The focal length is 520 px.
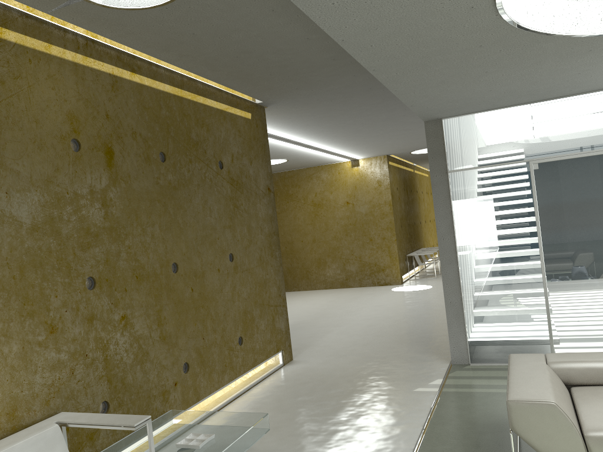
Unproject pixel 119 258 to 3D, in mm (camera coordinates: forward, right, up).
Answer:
(4044, -1407, -253)

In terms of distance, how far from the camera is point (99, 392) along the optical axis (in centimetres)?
372

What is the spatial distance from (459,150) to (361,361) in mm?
2719

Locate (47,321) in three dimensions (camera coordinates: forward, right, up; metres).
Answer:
(3.38, -1.64, -0.62)

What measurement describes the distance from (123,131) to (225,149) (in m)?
1.62

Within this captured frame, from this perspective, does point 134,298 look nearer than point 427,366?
Yes

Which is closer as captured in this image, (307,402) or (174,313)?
(174,313)

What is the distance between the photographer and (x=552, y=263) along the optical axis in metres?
5.31

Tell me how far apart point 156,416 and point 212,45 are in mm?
3115

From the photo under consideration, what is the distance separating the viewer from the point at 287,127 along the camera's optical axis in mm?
8289

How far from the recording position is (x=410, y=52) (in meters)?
3.30

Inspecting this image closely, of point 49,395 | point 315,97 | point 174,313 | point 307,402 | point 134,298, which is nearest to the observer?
point 49,395

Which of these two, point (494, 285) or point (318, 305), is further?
point (318, 305)

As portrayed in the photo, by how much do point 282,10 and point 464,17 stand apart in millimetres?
1554

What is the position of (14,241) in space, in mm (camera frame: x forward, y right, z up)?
(3218, -1769, -96)

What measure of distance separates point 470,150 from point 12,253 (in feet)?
14.5

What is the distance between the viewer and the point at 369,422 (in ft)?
14.3

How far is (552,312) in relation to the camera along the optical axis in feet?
17.5

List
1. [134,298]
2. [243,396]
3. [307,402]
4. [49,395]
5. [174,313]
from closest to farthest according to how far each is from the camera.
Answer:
1. [49,395]
2. [134,298]
3. [174,313]
4. [307,402]
5. [243,396]

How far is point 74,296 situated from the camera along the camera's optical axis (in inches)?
142

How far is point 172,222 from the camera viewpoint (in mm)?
4706

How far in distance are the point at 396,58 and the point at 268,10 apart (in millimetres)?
1103

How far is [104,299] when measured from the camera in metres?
3.85
